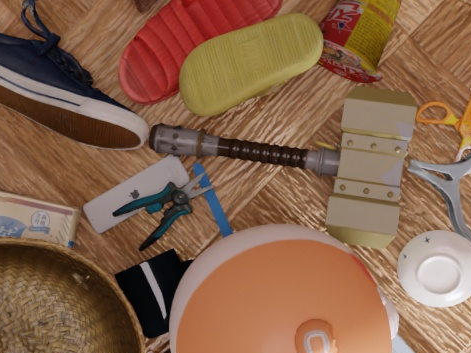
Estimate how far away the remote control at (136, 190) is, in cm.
122.4
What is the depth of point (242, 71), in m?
1.10
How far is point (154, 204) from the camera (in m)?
1.18
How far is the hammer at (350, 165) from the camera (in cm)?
116.4
